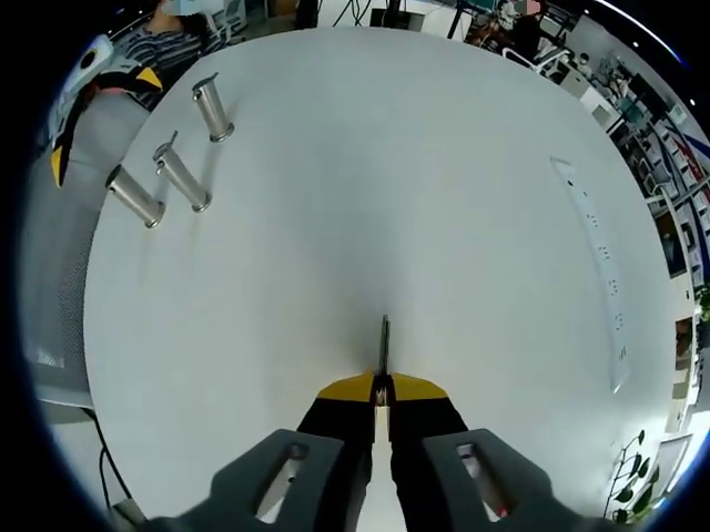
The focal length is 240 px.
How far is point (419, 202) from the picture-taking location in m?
0.160

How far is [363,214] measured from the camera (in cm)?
15.3

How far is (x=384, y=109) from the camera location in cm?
19.1

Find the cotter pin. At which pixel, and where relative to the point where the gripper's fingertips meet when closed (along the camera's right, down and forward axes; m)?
[385,343], offset (0.005, -0.021, 0.004)

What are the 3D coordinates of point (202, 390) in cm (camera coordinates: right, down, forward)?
(-10.7, 7.6, 10.8)

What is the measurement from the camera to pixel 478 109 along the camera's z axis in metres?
0.216

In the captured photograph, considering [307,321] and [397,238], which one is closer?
[307,321]

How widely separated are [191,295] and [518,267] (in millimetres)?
236

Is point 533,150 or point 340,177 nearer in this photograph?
point 340,177

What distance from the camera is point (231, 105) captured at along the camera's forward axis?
18.1 cm

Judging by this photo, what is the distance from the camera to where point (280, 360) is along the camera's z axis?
121mm

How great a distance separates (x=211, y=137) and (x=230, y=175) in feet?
0.213

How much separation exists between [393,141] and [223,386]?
22.1 cm

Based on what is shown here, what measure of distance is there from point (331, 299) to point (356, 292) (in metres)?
0.016

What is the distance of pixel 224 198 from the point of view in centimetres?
14.6

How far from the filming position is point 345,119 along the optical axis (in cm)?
18.1

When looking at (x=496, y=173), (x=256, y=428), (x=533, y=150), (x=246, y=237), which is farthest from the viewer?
(x=533, y=150)

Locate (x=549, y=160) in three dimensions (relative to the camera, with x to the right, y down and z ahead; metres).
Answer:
(0.229, -0.143, 0.209)
